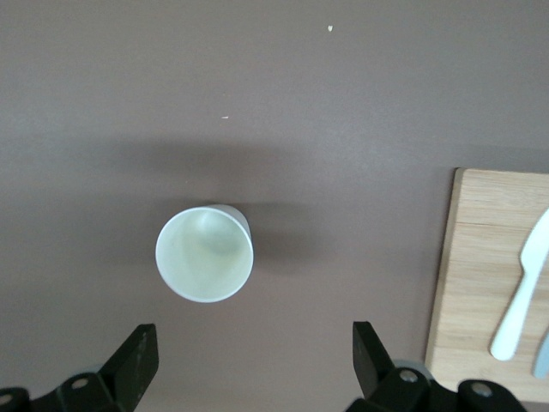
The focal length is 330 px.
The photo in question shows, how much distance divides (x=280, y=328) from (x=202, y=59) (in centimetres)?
28.1

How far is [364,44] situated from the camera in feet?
1.004

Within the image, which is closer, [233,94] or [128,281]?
[233,94]

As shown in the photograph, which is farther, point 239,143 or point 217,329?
point 217,329

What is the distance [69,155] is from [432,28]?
0.368m

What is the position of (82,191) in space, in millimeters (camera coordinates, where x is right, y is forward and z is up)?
(-195, 332, 16)

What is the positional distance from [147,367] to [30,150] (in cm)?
29.4

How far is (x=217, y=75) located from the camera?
0.312 metres

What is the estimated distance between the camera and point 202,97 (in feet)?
1.035

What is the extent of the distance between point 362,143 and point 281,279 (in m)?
0.158

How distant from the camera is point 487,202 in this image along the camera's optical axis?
1.030 ft

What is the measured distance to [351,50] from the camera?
1.007 feet

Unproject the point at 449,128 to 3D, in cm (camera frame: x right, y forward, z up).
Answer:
(16.6, 31.7, 7.6)

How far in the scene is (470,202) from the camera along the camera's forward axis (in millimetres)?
314

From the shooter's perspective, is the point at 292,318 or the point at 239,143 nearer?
the point at 239,143

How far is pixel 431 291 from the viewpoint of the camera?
344 mm

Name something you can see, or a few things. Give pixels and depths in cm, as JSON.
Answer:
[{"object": "board", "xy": [480, 284], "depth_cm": 32.7}]

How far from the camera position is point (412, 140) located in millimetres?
320
